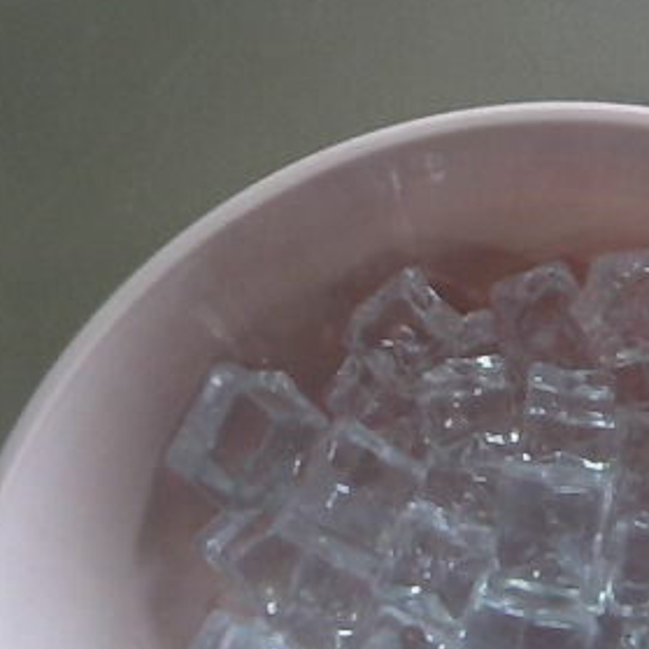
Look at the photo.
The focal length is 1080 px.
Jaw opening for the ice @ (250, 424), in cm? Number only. 2.6
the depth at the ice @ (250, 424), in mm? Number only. 227
